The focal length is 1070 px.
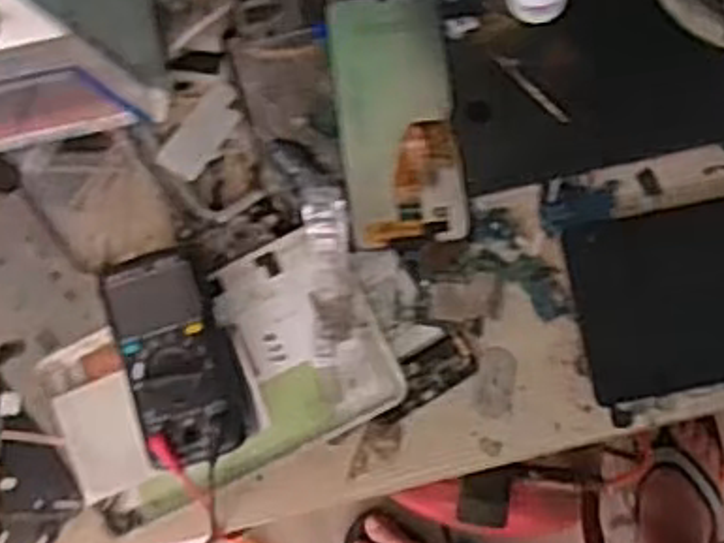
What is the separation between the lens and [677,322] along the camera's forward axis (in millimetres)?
660

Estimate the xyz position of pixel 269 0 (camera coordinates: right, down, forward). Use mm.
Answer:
(-59, -173, 681)

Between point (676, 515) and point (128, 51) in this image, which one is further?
point (676, 515)

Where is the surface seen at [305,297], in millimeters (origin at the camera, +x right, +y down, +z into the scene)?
(-35, 16, 676)

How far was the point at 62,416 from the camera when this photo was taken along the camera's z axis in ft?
2.221

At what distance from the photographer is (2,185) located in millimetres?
712

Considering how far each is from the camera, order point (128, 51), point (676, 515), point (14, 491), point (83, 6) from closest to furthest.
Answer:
point (83, 6), point (128, 51), point (14, 491), point (676, 515)

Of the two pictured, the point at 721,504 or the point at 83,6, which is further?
the point at 721,504

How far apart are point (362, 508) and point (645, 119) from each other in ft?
2.840

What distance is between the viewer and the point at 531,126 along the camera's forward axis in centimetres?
67.0

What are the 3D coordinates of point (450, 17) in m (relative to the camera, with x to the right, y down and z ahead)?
(0.055, -0.159, 0.664)

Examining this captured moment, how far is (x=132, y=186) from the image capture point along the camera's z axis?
0.695 metres

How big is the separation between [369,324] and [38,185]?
0.234 metres

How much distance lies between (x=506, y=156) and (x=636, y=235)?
0.310 feet

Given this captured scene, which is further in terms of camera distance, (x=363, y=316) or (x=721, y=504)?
(x=721, y=504)

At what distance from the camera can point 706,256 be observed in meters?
0.655

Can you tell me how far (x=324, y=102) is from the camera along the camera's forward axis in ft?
2.188

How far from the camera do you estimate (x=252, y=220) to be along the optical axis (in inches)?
26.94

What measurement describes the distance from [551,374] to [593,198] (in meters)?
0.114

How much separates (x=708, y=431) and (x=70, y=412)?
913mm

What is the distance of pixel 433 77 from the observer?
666 millimetres

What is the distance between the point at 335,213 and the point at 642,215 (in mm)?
190

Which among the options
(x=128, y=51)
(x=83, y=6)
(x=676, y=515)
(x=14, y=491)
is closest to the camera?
(x=83, y=6)
